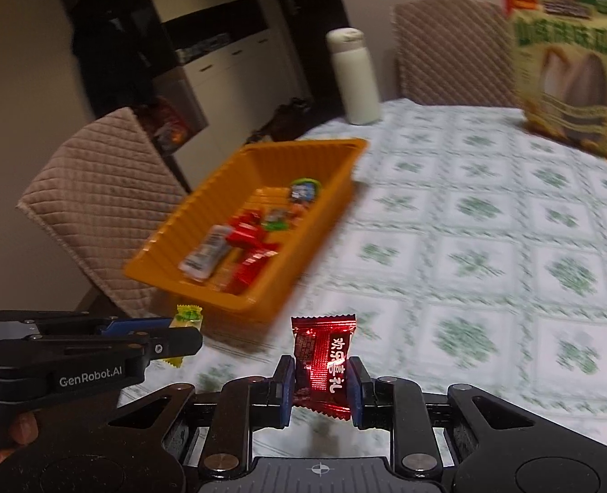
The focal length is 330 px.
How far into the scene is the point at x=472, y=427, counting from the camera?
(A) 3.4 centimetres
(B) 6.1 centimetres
(B) 6.1 centimetres
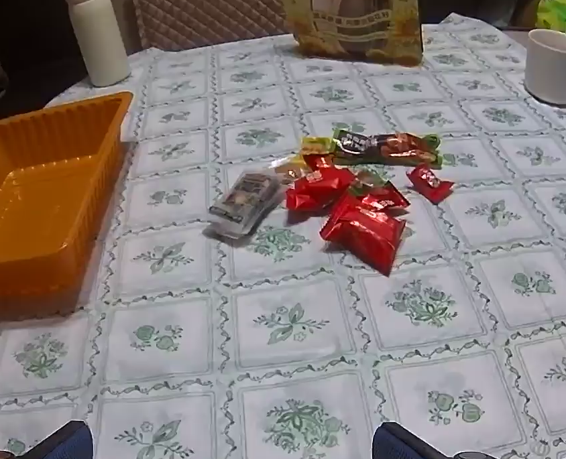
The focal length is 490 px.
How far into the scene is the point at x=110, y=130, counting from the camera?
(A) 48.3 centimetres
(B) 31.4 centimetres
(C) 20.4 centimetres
(A) 48.3 centimetres
